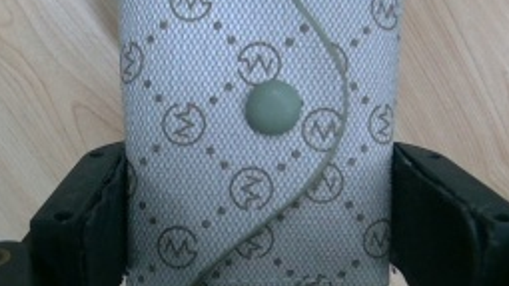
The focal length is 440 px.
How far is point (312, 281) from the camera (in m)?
0.082
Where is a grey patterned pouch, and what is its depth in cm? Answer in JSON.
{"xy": [262, 93], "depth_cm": 7.6}
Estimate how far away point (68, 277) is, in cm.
6.5
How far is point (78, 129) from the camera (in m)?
0.231
